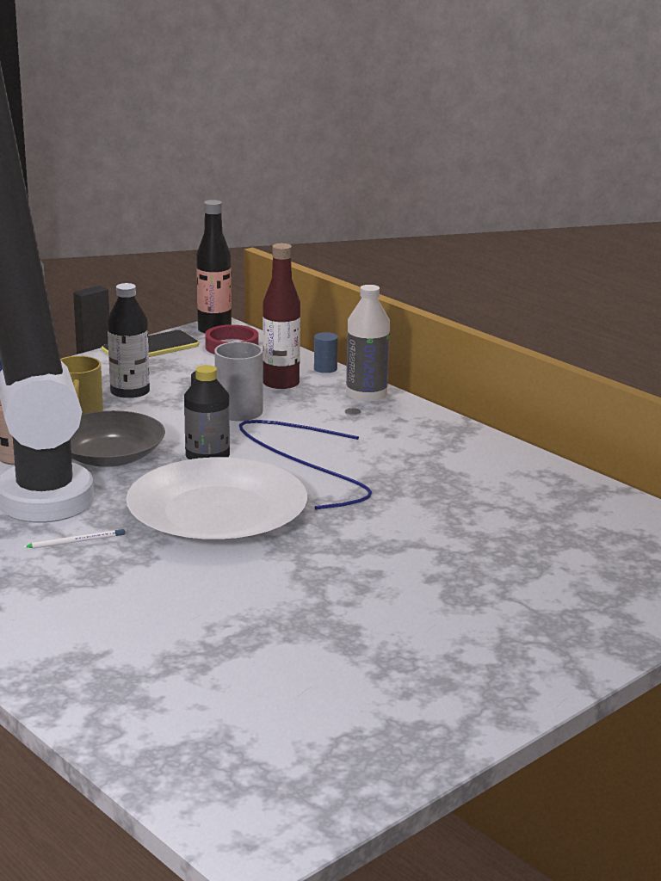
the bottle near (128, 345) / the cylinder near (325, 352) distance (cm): 33
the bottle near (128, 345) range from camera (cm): 233
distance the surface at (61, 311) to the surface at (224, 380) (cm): 294
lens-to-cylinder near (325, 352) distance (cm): 246
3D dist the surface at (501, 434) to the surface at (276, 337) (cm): 39
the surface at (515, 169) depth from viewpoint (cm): 596
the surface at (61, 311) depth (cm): 509
